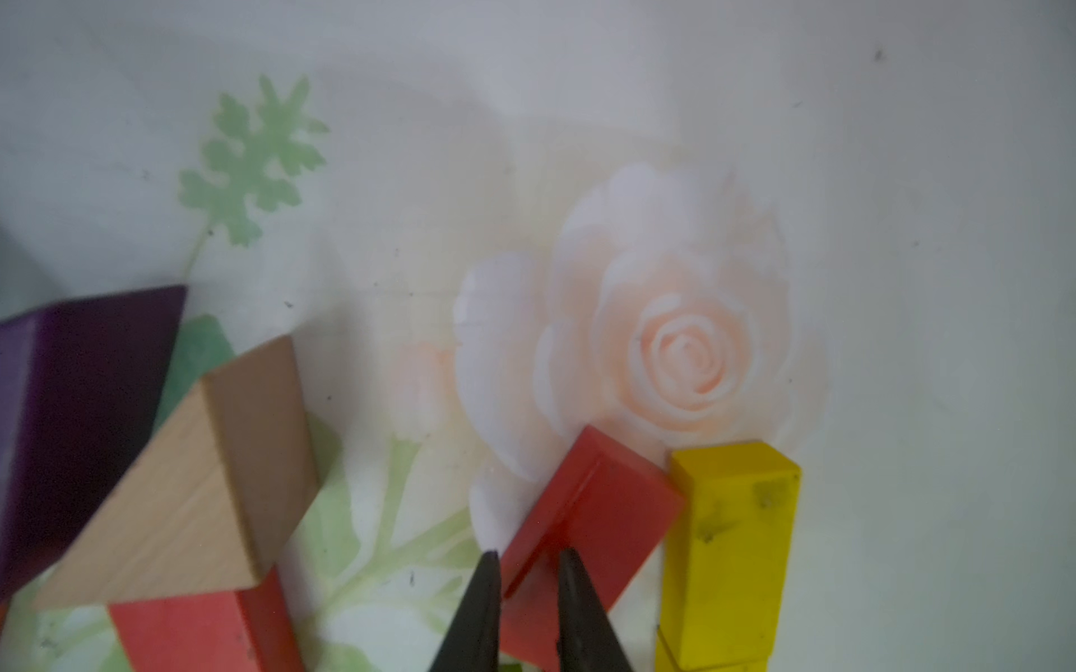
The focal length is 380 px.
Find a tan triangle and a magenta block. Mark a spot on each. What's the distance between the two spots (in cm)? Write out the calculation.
Tan triangle: at (196, 521), depth: about 7.0 cm
Magenta block: at (87, 351), depth: about 7.1 cm
Gap across the image: about 3.6 cm
Depth gap = 7.1 - 7.0 = 0.1 cm
Total distance = sqrt(gap across the image^2 + depth gap^2) = sqrt(3.6^2 + 0.1^2) = 3.6 cm
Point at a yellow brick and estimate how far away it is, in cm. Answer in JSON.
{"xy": [730, 537], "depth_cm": 10.1}
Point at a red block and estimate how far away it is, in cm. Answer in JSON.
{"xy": [607, 509], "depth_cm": 9.5}
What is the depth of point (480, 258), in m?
0.091
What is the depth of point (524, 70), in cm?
8.2
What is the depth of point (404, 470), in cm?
10.2
